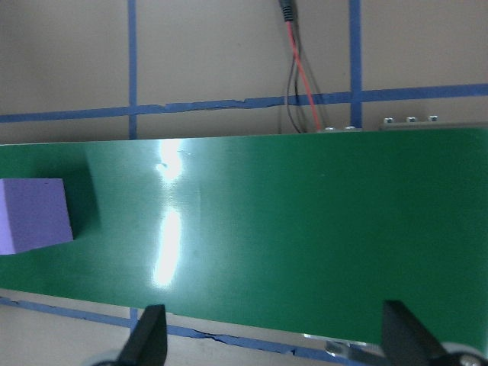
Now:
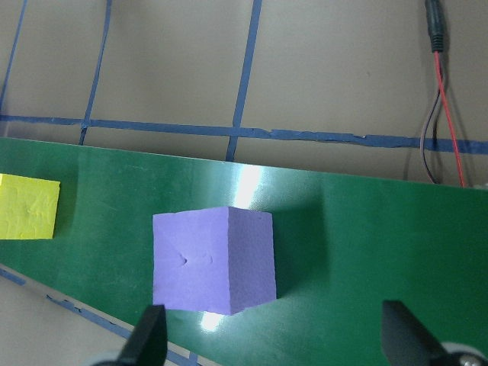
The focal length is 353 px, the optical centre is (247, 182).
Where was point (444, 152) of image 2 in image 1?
[305, 106]
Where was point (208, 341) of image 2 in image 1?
[137, 295]
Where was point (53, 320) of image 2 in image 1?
out of view
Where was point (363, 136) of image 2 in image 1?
[242, 101]
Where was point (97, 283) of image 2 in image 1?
[26, 271]
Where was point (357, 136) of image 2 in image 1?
[237, 100]
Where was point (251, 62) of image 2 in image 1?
[136, 43]
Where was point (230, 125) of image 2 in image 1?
[127, 105]
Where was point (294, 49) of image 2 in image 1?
[173, 27]
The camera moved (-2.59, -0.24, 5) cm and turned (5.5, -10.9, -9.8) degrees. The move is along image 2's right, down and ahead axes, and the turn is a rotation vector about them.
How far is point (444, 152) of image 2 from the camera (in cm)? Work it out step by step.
In image 1: (305, 106)
Lens distortion: small
Without the rotation = (305, 106) rotated by (-5.5, 10.9, 9.8) degrees = (385, 155)
Shift in x = 385 − 444 = -59 px
Pixels from centre = 385 − 247 = 138 px
Depth = (focal length × move right − pixels from centre × move ahead) / shift = (353 × (-2.59) − 138 × 5) / (-59) = (-914.27 − 690) / (-59) = -1604.27 / (-59) = 27.2 cm
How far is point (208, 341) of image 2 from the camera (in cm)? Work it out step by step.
In image 1: (137, 295)
Lens distortion: small
Without the rotation = (137, 295) rotated by (-5.5, 10.9, 9.8) degrees = (185, 313)
Shift in y = 313 − 341 = -28 px
Pixels from centre = 313 − 182 = 131 px
Depth = (focal length × move down − pixels from centre × move ahead) / shift = (353 × (-0.24) − 131 × 5) / (-28) = (-84.72 − 655) / (-28) = -739.72 / (-28) = 26.4 cm
